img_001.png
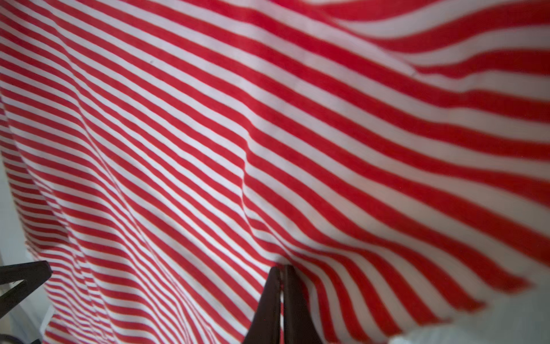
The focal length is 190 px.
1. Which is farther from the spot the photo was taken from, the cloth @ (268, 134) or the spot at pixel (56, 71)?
The spot at pixel (56, 71) lies farther out.
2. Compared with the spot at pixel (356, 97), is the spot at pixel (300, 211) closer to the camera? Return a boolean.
false
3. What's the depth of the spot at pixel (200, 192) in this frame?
Approximately 10.8 cm.
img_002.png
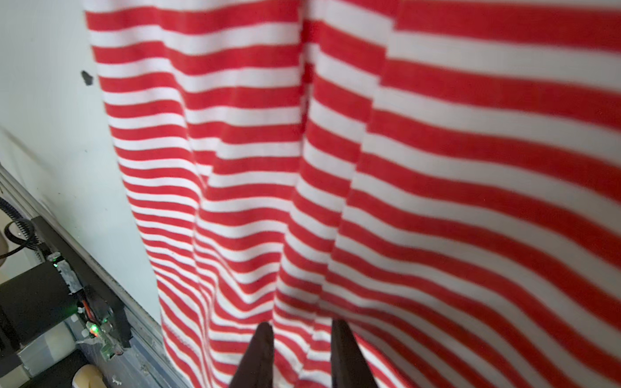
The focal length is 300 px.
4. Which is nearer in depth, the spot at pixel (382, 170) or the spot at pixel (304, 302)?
The spot at pixel (382, 170), I think.
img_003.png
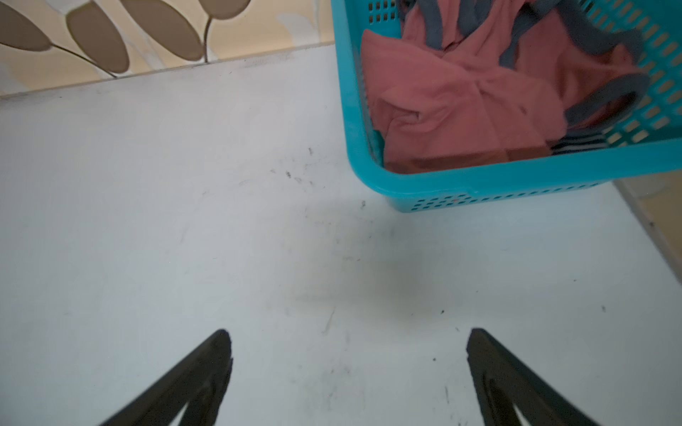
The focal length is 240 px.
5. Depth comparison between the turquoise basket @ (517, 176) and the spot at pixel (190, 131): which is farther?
The spot at pixel (190, 131), it's more distant.
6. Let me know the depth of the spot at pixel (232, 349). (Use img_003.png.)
19.6 cm.
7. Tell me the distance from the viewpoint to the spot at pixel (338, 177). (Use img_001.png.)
About 7.6 cm from the camera.
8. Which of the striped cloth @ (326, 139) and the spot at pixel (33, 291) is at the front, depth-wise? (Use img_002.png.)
The striped cloth @ (326, 139) is nearer.
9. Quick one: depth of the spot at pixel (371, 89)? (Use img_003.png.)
It's 22.3 cm away.
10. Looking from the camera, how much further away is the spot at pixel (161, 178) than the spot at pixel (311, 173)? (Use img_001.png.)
The gap is 3.9 cm.
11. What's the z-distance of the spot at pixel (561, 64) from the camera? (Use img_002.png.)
The depth is 4.6 cm.
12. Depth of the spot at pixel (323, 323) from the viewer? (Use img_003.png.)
19.9 cm, roughly.
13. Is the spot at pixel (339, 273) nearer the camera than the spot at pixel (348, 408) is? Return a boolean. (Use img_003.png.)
false
